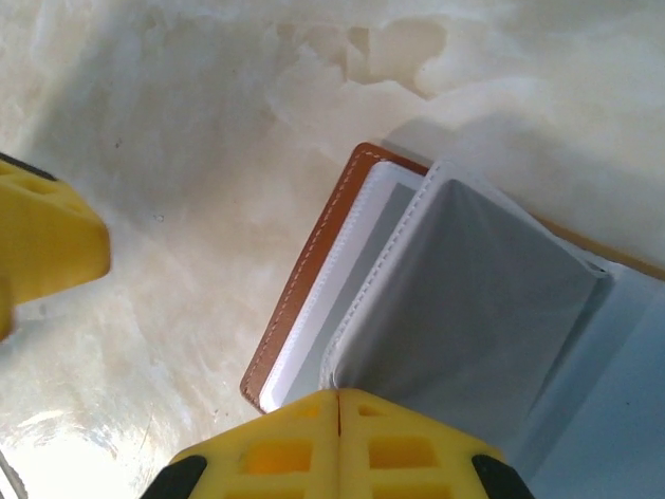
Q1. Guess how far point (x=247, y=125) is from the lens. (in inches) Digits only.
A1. 7.0

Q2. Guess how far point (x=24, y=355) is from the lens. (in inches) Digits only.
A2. 9.6

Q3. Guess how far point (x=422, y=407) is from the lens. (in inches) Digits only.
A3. 4.1

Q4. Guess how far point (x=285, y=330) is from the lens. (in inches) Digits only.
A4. 6.1

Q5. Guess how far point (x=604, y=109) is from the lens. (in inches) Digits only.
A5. 4.5

